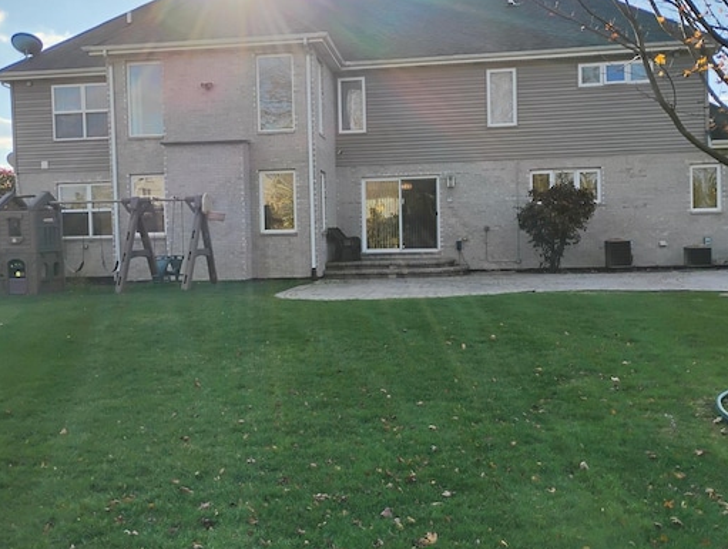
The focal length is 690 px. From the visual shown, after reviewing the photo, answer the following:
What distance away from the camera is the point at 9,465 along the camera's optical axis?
4.57 meters

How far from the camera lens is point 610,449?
190 inches

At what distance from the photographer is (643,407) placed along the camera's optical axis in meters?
5.74

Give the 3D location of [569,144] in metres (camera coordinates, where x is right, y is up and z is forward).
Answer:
(5.16, 3.27, 17.57)

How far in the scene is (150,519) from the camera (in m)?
3.84

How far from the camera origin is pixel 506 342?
25.7ft

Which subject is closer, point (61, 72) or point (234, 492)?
point (234, 492)

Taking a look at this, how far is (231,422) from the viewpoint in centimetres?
536

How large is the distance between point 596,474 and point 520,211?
13.1 metres

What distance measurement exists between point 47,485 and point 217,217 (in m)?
10.0

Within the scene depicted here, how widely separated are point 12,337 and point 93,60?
1198 centimetres

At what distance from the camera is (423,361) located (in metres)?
7.11

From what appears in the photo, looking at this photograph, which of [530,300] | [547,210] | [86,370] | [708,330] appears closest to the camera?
[86,370]

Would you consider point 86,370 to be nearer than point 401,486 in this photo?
No

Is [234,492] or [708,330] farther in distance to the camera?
[708,330]

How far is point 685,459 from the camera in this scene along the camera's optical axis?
4.68m

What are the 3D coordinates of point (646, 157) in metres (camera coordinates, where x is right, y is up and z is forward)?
(6.99, 2.91, 17.43)

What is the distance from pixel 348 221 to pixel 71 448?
44.1 ft

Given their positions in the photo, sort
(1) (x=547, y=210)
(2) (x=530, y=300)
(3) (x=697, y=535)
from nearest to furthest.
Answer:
(3) (x=697, y=535) < (2) (x=530, y=300) < (1) (x=547, y=210)

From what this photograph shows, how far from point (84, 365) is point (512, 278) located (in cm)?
1027

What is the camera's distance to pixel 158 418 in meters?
5.50

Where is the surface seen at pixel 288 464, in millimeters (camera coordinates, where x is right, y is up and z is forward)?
(-505, -1262, 4581)

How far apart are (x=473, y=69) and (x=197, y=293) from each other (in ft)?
31.2
